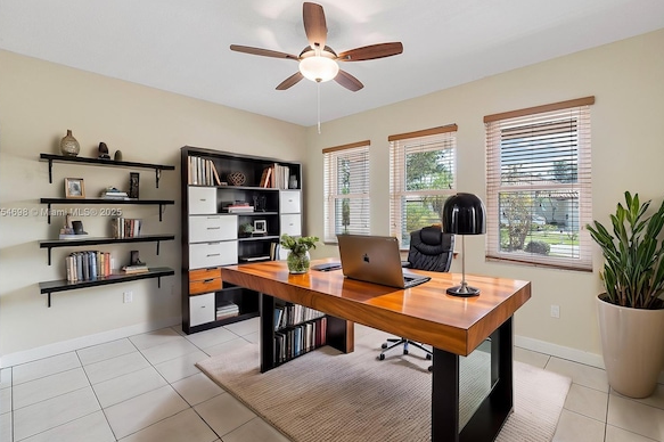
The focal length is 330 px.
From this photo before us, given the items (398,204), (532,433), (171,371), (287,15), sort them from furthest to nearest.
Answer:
(398,204)
(171,371)
(287,15)
(532,433)

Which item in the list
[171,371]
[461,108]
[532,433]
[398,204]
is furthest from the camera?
[398,204]

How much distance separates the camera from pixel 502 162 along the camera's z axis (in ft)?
10.5

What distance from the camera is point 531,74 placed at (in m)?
2.94

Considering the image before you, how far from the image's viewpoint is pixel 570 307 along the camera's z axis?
2.81m

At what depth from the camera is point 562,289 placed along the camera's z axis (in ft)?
9.33

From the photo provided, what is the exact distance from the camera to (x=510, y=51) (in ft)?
8.86

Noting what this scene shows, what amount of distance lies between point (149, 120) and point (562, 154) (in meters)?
4.07

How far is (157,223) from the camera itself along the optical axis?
11.9ft

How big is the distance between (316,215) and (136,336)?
2651mm

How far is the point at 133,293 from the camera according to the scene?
3515 mm

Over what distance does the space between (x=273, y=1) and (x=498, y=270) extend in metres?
2.96

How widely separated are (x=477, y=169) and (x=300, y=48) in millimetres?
2045

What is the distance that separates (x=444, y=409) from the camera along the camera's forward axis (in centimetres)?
145

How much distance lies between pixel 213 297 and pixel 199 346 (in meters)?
0.63

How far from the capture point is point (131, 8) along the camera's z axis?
2196mm

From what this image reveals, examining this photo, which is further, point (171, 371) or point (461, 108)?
point (461, 108)

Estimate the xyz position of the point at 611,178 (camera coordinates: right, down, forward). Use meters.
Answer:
(2.23, -0.34, 2.58)

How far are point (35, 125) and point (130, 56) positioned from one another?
1.04 m

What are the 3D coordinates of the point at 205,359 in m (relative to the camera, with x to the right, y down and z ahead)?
(-1.08, 1.18, 2.91)

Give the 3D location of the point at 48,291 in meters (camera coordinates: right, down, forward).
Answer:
(-2.34, 0.57, 2.81)

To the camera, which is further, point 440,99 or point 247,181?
point 247,181

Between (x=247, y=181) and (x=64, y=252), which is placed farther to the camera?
(x=247, y=181)
